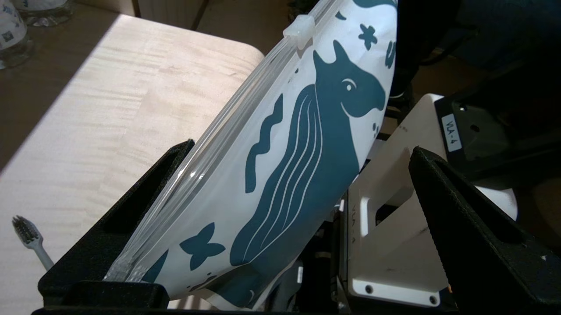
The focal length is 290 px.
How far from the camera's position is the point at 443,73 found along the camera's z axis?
1671 mm

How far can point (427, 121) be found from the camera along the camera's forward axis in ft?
0.94

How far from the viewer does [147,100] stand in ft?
1.05

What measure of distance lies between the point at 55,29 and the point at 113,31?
6.4 centimetres

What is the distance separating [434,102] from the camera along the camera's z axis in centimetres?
28.1

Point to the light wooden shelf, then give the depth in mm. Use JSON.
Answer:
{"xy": [101, 113], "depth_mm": 298}

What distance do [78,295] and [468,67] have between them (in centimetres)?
209.1

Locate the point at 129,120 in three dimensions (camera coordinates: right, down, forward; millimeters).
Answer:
(-163, -45, 302)

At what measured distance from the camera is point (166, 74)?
348mm

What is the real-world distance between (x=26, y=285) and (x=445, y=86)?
6.113ft

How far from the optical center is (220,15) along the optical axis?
1638 millimetres

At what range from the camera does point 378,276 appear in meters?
0.38

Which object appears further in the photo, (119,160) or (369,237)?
(369,237)

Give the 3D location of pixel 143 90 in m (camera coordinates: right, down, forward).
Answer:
(-0.160, -0.083, 0.328)

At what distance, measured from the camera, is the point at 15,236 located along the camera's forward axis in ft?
0.73

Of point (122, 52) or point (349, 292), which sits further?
point (349, 292)

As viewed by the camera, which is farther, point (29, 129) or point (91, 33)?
point (91, 33)

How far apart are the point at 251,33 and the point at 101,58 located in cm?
142.2

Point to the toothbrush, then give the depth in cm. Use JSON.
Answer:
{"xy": [33, 243], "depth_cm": 21.9}
